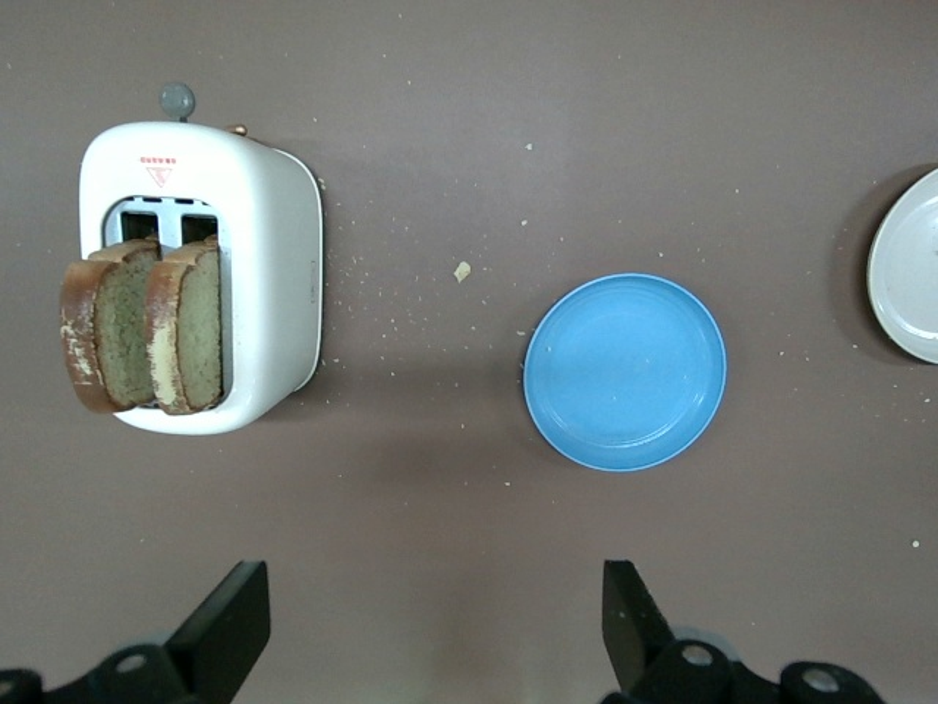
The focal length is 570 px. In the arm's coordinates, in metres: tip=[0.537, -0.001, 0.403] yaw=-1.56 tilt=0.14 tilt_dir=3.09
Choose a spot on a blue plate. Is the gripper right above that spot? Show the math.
Blue plate: pixel (626, 355)
Where the gripper would land: (467, 327)
Offset right in the picture ≈ 0.159 m
Offset up in the picture ≈ -0.031 m
Picture right, in the arm's axes = (cos(yaw), sin(yaw)) = (cos(-1.56), sin(-1.56)) = (0.011, -1.000)
Picture up, in the arm's axes = (-sin(yaw), cos(yaw)) = (1.000, 0.011)
Move = offset right × picture right + offset up × picture up = 0.159 × (0.011, -1.000) + (-0.031) × (1.000, 0.011) = (-0.029, -0.159) m
Goal = tip + move = (0.537, -0.001) + (-0.029, -0.159) = (0.508, -0.160) m
Distance to move = √((-0.029)² + (-0.159)²) = 0.162 m
Lined up (within 0.02 m)? 0.162 ≥ 0.02, so no
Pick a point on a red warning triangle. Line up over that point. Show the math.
Red warning triangle: pixel (161, 172)
Where the gripper would land: (467, 327)
Offset right in the picture ≈ -0.199 m
Offset up in the picture ≈ 0.136 m
Picture right, in the arm's axes = (cos(yaw), sin(yaw)) = (cos(-1.56), sin(-1.56)) = (0.011, -1.000)
Picture up, in the arm's axes = (-sin(yaw), cos(yaw)) = (1.000, 0.011)
Move = offset right × picture right + offset up × picture up = -0.199 × (0.011, -1.000) + 0.136 × (1.000, 0.011) = (0.134, 0.200) m
Goal = tip + move = (0.537, -0.001) + (0.134, 0.200) = (0.671, 0.199) m
Distance to move = √(0.134² + 0.200²) = 0.241 m
Lined up to begin with (within 0.02 m)? 0.241 ≥ 0.02, so no
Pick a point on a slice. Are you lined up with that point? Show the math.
Slice: pixel (103, 330)
Where the gripper would land: (467, 327)
Offset right in the picture ≈ -0.213 m
Offset up in the picture ≈ 0.040 m
Picture right, in the arm's axes = (cos(yaw), sin(yaw)) = (cos(-1.56), sin(-1.56)) = (0.011, -1.000)
Picture up, in the arm's axes = (-sin(yaw), cos(yaw)) = (1.000, 0.011)
Move = offset right × picture right + offset up × picture up = -0.213 × (0.011, -1.000) + 0.040 × (1.000, 0.011) = (0.038, 0.213) m
Goal = tip + move = (0.537, -0.001) + (0.038, 0.213) = (0.575, 0.212) m
Distance to move = √(0.038² + 0.213²) = 0.216 m
Lined up (within 0.02 m)? 0.216 ≥ 0.02, so no
